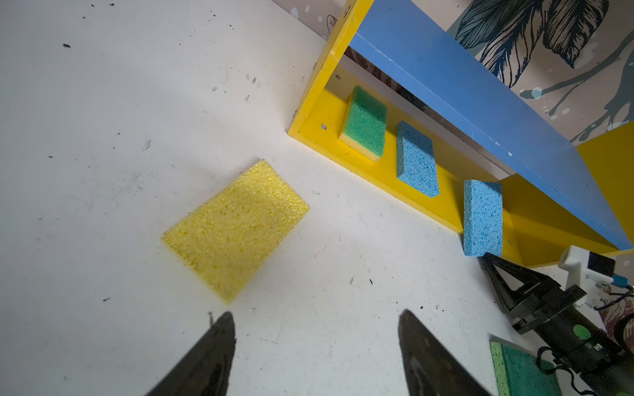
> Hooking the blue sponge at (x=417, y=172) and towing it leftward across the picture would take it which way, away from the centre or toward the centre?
Toward the centre
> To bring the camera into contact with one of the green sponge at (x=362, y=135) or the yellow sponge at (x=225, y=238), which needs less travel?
The yellow sponge
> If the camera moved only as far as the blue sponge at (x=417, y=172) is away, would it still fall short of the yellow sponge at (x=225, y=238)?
No
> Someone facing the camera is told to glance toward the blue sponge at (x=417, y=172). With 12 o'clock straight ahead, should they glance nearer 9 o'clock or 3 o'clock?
9 o'clock
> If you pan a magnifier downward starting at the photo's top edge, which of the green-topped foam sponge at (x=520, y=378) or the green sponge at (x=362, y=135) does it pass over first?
The green sponge
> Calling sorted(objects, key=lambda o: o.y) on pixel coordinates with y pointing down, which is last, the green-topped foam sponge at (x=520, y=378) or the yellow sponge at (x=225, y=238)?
The green-topped foam sponge
